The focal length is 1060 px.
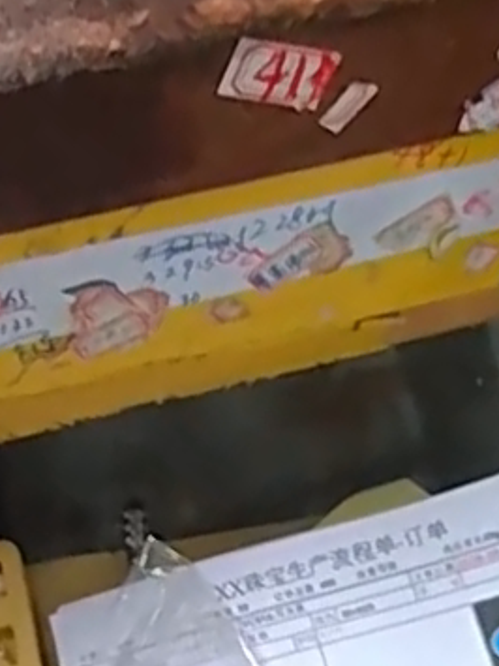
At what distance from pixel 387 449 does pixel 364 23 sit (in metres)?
0.246

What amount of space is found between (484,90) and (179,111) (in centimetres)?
7.6

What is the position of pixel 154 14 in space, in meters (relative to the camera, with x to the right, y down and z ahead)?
(-0.021, -0.066, 0.232)

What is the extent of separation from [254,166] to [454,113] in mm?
50

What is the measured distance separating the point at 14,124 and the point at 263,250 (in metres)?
0.097

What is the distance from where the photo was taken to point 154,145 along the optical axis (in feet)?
0.807

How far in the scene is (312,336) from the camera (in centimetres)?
34.4

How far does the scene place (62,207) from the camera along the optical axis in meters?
0.251

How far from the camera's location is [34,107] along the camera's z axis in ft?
0.742

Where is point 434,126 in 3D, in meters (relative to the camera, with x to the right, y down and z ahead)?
(0.044, -0.049, 0.270)

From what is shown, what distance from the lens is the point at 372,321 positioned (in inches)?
13.76

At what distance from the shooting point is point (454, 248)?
1.097 ft

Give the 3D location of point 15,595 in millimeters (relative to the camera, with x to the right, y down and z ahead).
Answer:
(-85, 95, 370)

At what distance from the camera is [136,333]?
0.314m

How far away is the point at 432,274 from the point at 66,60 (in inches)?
6.07

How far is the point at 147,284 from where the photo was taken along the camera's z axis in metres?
0.301

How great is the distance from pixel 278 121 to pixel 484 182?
3.50 inches

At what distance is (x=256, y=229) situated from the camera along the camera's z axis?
0.981ft
